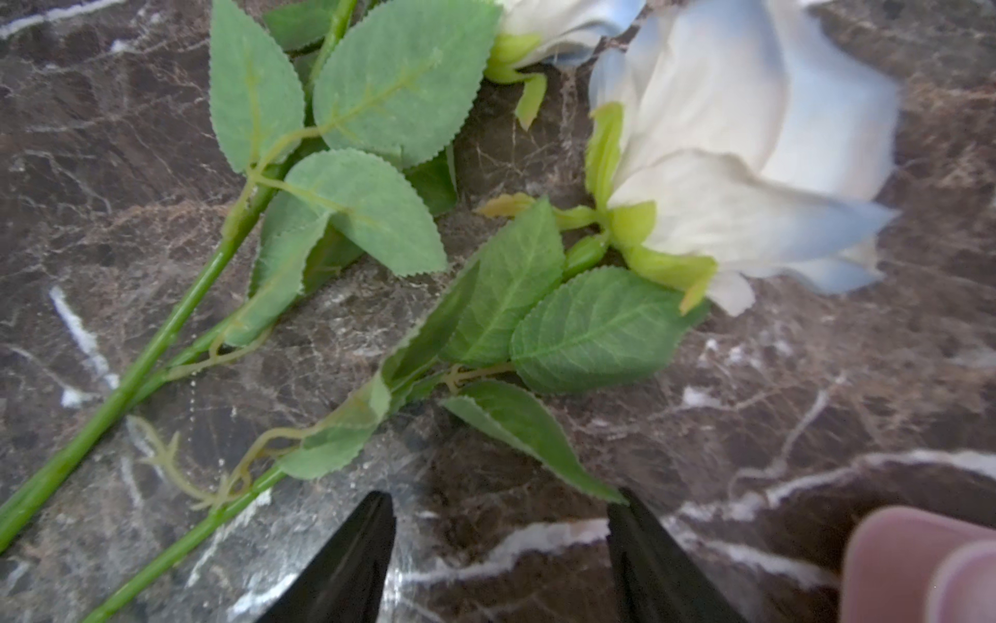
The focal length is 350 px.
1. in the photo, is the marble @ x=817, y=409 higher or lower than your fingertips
higher
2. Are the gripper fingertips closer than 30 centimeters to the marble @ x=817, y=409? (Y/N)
Y
